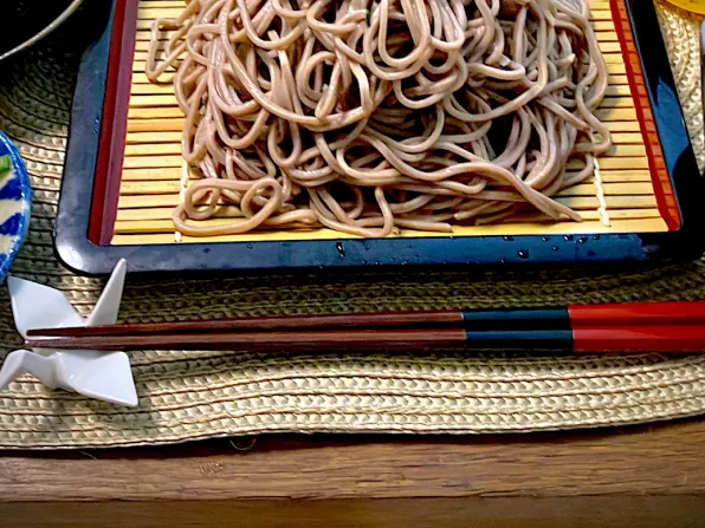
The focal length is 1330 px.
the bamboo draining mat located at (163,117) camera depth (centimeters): 45.7
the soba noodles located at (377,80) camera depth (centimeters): 42.9
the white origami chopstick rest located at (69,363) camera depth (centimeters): 39.0
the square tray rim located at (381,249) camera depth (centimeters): 40.2
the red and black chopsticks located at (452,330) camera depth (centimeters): 39.7
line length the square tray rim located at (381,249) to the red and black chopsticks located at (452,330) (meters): 0.032
